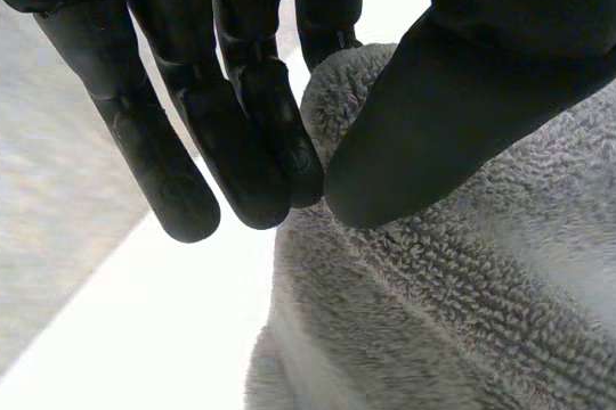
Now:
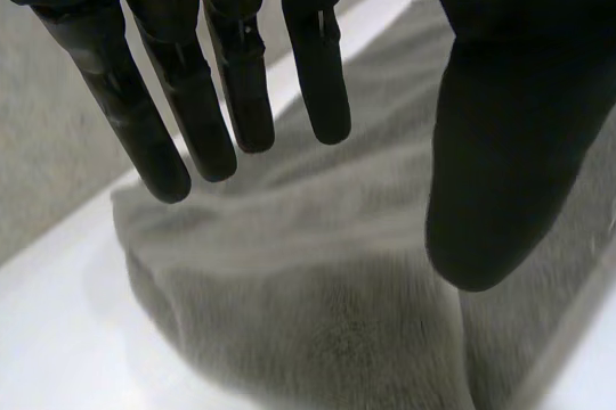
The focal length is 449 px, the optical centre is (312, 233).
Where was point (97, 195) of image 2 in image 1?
[34, 343]
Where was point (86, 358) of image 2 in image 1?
out of view
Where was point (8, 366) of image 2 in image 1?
out of view
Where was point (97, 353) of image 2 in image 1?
out of view
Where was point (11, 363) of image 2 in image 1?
out of view
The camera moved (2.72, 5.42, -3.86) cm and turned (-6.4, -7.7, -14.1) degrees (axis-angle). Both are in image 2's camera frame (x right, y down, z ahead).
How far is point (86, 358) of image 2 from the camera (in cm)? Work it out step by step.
In image 1: out of view, so can't triangulate
Depth ≈ 33.4 cm
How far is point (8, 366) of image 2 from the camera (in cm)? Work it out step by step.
In image 1: out of view, so can't triangulate
Depth ≈ 39.5 cm
